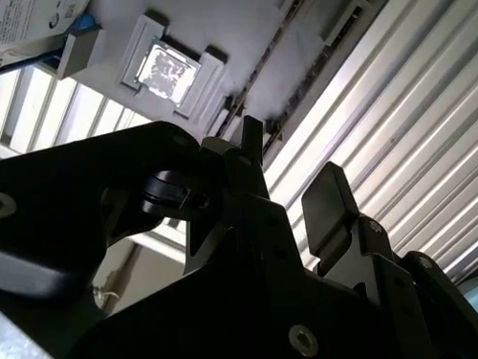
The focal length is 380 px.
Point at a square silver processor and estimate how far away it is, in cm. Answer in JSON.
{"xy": [167, 72], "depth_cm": 27.0}
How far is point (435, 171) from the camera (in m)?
0.33
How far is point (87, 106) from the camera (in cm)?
30.2
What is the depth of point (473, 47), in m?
0.27
